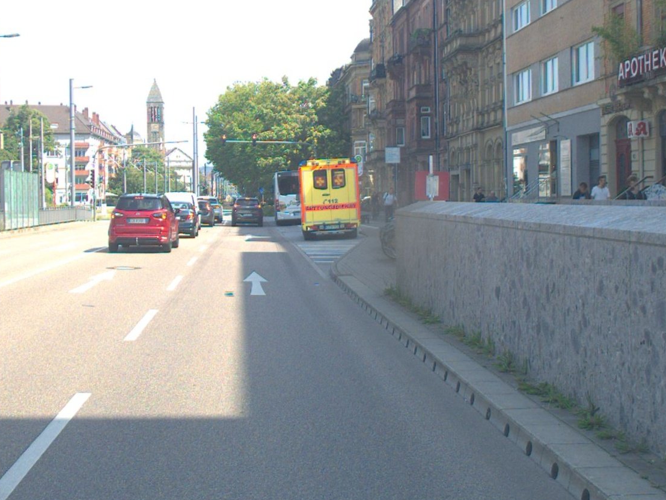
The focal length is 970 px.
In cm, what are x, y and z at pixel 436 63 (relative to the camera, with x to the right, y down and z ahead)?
(709, -1212, 6612)

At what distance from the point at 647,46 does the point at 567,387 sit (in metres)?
27.5

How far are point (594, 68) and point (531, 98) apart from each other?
30.0 feet

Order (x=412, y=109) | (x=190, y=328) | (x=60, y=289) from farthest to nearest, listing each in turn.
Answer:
(x=412, y=109) → (x=60, y=289) → (x=190, y=328)

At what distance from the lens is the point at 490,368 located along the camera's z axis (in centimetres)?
844

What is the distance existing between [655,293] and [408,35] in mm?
73538

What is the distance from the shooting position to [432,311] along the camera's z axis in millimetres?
12219

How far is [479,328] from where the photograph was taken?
963 centimetres

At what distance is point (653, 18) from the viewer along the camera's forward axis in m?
27.8

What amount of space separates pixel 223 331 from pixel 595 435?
6218 millimetres

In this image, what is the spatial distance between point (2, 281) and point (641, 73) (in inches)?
815

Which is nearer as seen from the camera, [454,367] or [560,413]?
[560,413]

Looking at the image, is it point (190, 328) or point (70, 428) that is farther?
point (190, 328)

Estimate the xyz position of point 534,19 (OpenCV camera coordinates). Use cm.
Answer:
(922, -1003, 4437)

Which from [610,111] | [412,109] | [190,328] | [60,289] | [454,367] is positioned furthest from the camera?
[412,109]

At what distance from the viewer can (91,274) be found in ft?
64.4

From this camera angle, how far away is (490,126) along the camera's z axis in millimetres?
52161

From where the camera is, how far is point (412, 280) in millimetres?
13693

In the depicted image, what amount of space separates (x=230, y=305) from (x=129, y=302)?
5.02ft

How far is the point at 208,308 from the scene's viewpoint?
13977 mm

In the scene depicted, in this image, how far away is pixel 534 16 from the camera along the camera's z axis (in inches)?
1751

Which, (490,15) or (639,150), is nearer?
(639,150)

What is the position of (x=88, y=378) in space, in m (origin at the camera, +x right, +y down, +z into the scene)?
(-2.13, 1.07, 8.43)
